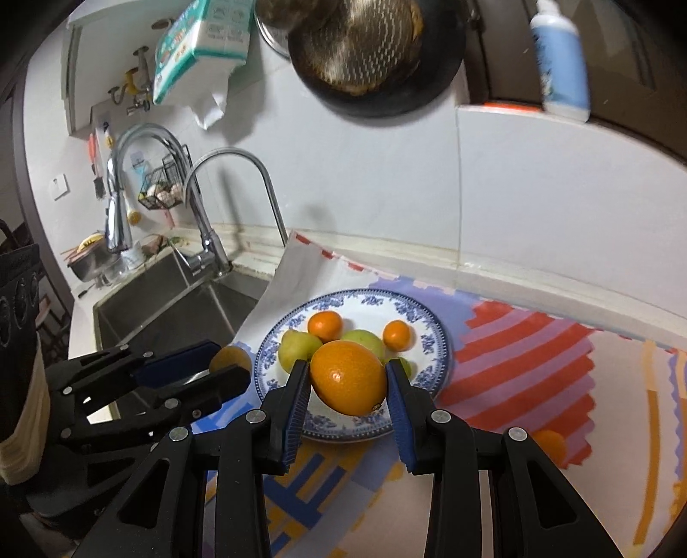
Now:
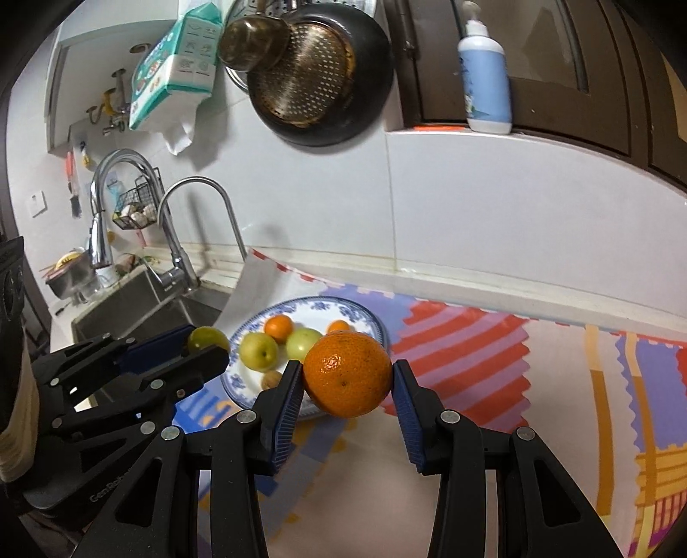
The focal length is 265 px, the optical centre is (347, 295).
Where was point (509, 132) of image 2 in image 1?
[586, 120]
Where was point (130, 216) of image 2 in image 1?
[156, 195]
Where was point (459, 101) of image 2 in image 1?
[532, 81]
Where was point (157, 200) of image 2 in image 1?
[184, 177]
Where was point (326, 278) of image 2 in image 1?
[377, 268]
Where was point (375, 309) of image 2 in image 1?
[435, 307]
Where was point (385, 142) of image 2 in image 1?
[455, 116]
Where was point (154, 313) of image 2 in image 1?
[182, 298]
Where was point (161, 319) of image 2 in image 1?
[189, 304]
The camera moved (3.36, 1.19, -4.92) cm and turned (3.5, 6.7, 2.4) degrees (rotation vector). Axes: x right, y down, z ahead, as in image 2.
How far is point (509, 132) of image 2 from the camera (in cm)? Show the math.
In image 1: (586, 120)
Lens distortion: too large to triangulate
Estimated depth ≈ 23.6 cm
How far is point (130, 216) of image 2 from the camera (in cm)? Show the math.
In image 1: (156, 195)
Lens distortion: too large to triangulate
Estimated depth ≈ 53.8 cm
